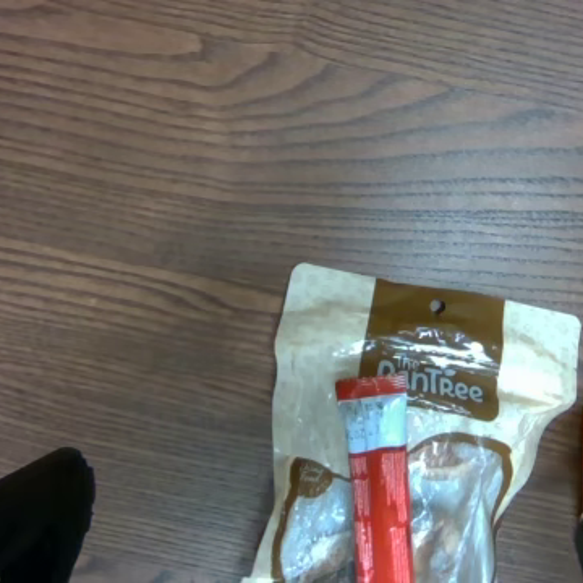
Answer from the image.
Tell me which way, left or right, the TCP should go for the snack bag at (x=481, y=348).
Going by the photo, right.
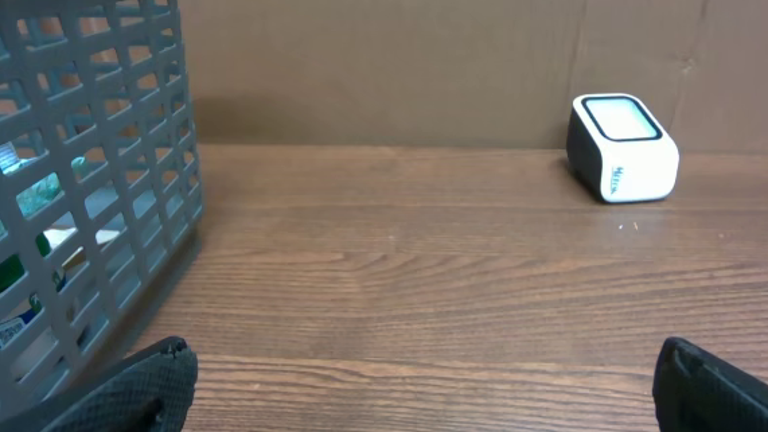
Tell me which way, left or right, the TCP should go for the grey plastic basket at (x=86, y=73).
Going by the photo, left.
